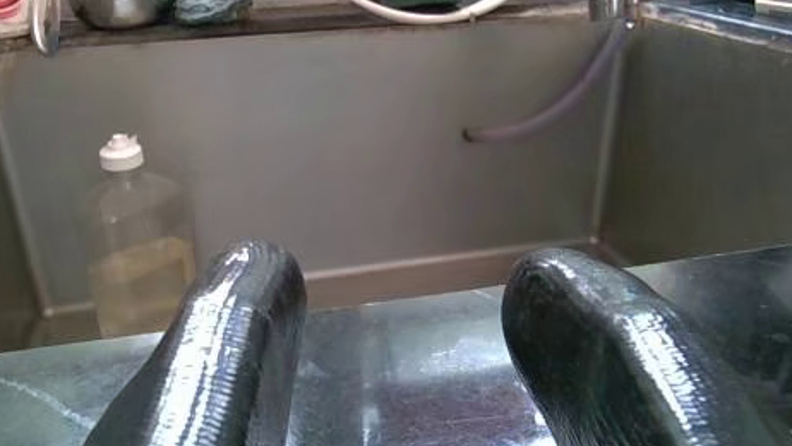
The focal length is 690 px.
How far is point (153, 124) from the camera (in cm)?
53.3
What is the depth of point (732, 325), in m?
0.14
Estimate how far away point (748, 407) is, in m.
0.06
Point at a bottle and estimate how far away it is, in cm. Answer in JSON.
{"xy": [141, 227], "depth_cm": 49.5}
